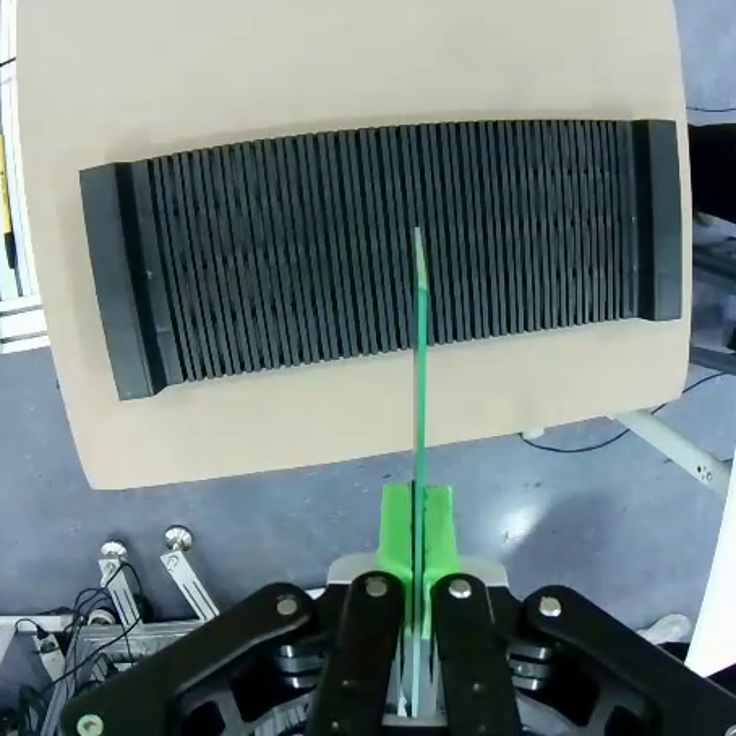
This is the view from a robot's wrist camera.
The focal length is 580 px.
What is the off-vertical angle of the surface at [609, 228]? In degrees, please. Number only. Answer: 88
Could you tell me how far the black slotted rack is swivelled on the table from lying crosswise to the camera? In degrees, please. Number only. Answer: 6
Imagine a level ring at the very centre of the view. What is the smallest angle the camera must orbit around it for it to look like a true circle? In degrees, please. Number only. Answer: 19
